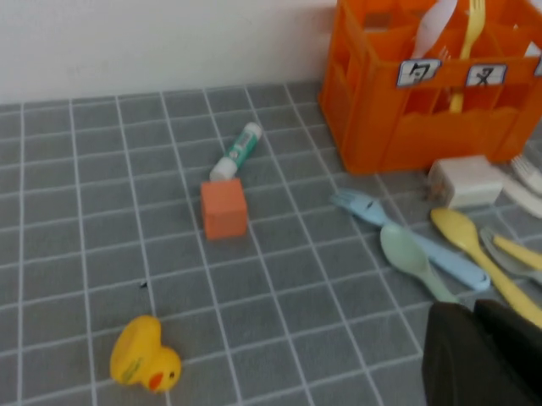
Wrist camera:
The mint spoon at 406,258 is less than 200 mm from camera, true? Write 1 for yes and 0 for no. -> 0
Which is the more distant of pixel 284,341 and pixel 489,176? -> Pixel 489,176.
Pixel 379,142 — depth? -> Around 511 mm.
